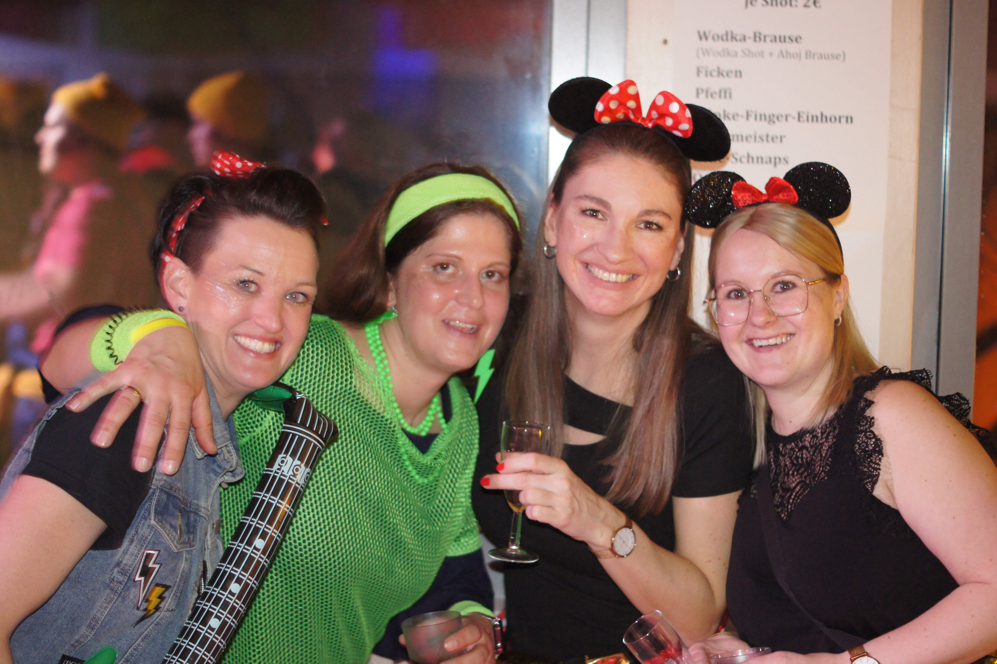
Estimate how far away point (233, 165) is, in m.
2.264
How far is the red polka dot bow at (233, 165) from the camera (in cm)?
228.0
